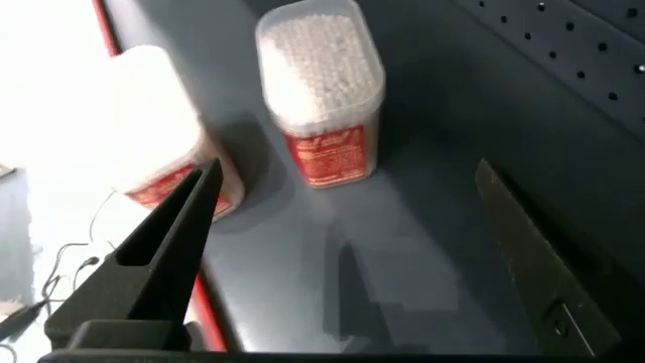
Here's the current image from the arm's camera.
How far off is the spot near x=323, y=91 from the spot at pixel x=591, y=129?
179 mm
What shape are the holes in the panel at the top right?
Small and round.
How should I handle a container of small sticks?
Grip it gently by its sides and keep it upright so the contents don't spill.
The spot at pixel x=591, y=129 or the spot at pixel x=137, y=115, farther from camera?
the spot at pixel x=591, y=129
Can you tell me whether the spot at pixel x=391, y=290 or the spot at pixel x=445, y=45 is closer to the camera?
the spot at pixel x=391, y=290
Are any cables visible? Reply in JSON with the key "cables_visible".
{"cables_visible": true}
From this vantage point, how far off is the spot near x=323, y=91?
176 mm
